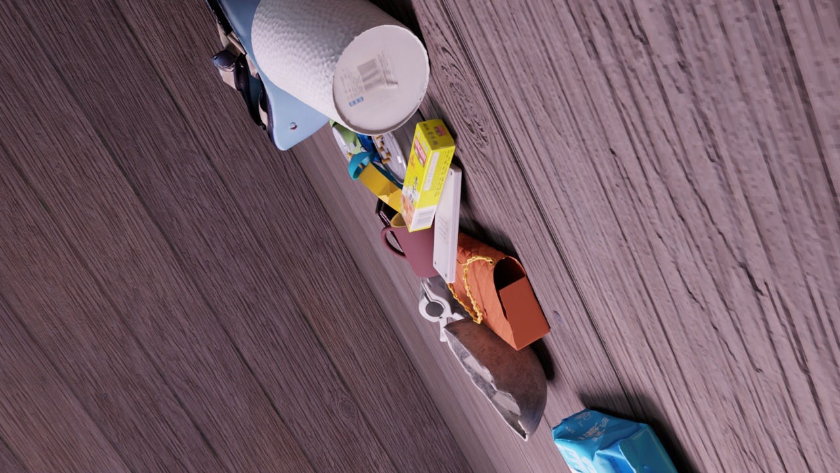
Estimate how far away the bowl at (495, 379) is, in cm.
78.5
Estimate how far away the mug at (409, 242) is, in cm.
83.4
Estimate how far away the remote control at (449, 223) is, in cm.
68.8
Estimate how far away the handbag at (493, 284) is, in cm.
72.4
